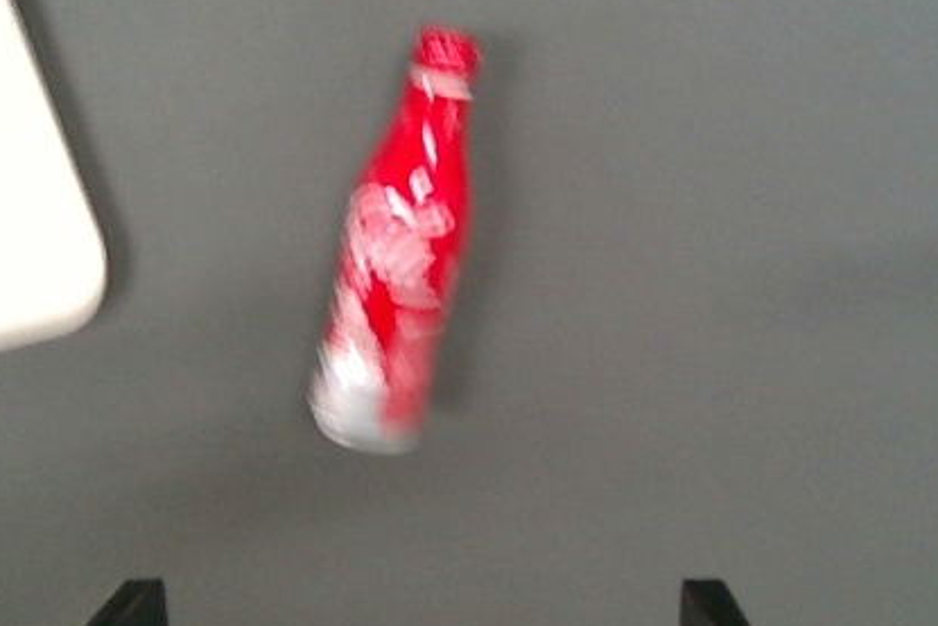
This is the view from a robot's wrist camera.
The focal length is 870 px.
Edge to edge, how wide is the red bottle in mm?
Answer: 52 mm
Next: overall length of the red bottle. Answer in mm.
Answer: 200 mm
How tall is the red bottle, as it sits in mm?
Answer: 37 mm
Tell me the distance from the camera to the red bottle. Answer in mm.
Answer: 376 mm
